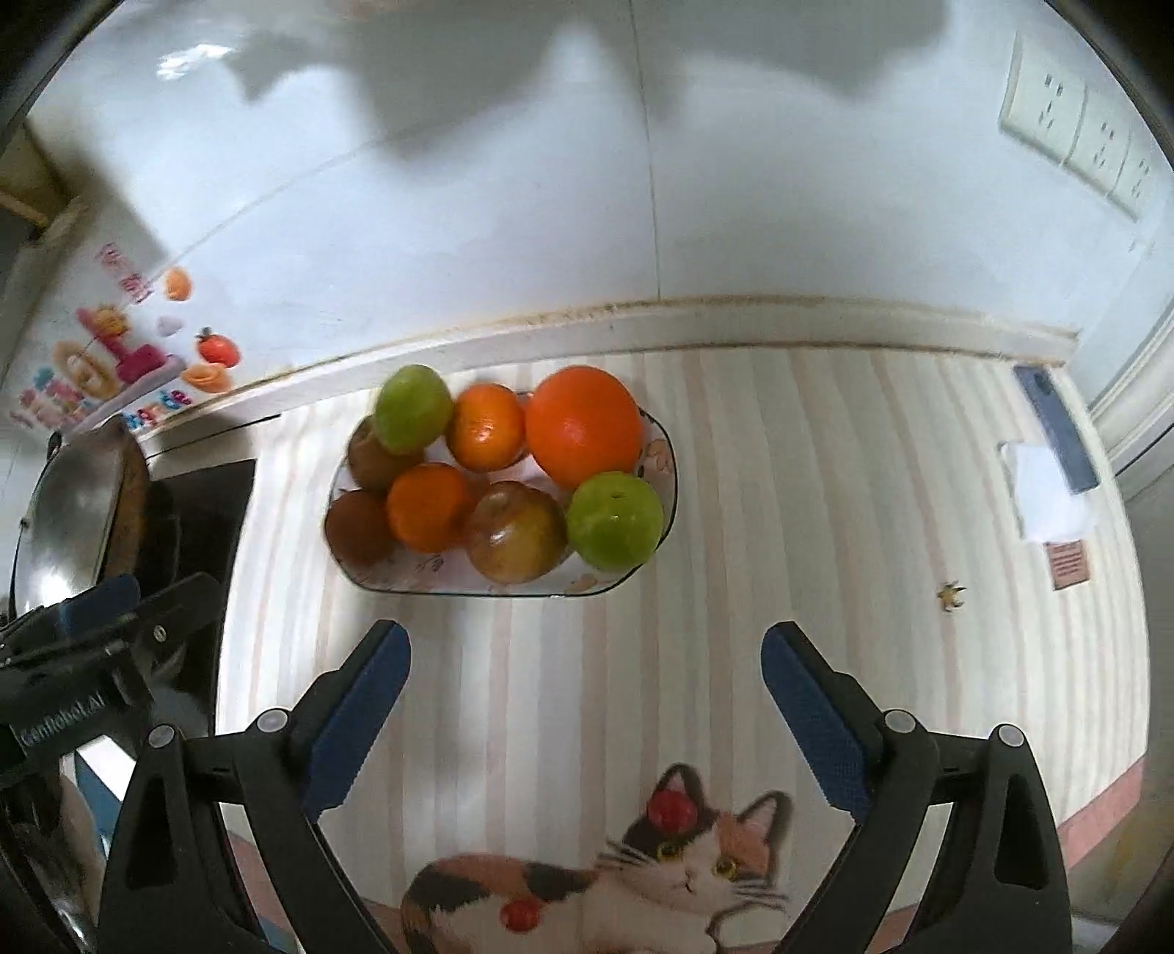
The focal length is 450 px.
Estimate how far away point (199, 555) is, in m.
0.372
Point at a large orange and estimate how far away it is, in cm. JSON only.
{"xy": [585, 428], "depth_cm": 27.1}
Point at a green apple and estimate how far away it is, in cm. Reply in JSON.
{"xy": [613, 514], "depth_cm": 24.4}
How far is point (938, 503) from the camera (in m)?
0.282
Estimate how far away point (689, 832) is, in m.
0.225
